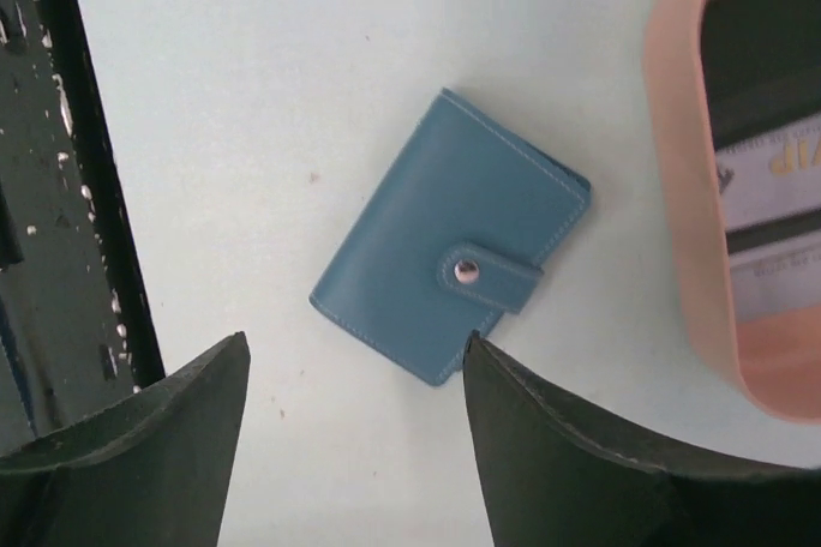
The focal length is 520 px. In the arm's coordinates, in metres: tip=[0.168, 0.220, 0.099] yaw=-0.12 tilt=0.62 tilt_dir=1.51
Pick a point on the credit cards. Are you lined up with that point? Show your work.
Credit cards: at (795, 180)
Spot straight below the gripper: (362, 282)
Error right in the image ≈ 0.175 m
Error up in the image ≈ 0.042 m
Image right, in the arm's axes = (cos(yaw), sin(yaw)) = (cos(-0.12), sin(-0.12)) = (0.993, -0.120)
Image up, in the arm's axes = (-sin(yaw), cos(yaw)) = (0.120, 0.993)
Move = error right × image right + error up × image up = 0.175 × (0.993, -0.120) + 0.042 × (0.120, 0.993) = (0.179, 0.021) m
Target = tip + move = (0.168, 0.220) + (0.179, 0.021) = (0.347, 0.241) m
Length of the move = √(0.179² + 0.021²) = 0.180 m
Lined up (within 0.02 m)? 0.180 ≥ 0.02, so no
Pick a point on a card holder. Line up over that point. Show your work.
Card holder: at (447, 252)
Spot straight below the gripper: (362, 282)
Error right in the image ≈ 0.035 m
Error up in the image ≈ 0.013 m
Image right, in the arm's axes = (cos(yaw), sin(yaw)) = (cos(-0.12), sin(-0.12)) = (0.993, -0.120)
Image up, in the arm's axes = (-sin(yaw), cos(yaw)) = (0.120, 0.993)
Move = error right × image right + error up × image up = 0.035 × (0.993, -0.120) + 0.013 × (0.120, 0.993) = (0.036, 0.009) m
Target = tip + move = (0.168, 0.220) + (0.036, 0.009) = (0.204, 0.229) m
Length of the move = √(0.036² + 0.009²) = 0.037 m
Already lined up (within 0.02 m)? 0.037 ≥ 0.02, so no
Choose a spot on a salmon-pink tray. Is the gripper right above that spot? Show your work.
Salmon-pink tray: at (681, 240)
Spot straight below the gripper: (362, 282)
Error right in the image ≈ 0.134 m
Error up in the image ≈ 0.017 m
Image right, in the arm's axes = (cos(yaw), sin(yaw)) = (cos(-0.12), sin(-0.12)) = (0.993, -0.120)
Image up, in the arm's axes = (-sin(yaw), cos(yaw)) = (0.120, 0.993)
Move = error right × image right + error up × image up = 0.134 × (0.993, -0.120) + 0.017 × (0.120, 0.993) = (0.135, 0.001) m
Target = tip + move = (0.168, 0.220) + (0.135, 0.001) = (0.303, 0.221) m
Length of the move = √(0.135² + 0.001²) = 0.135 m
Lined up (within 0.02 m)? 0.135 ≥ 0.02, so no
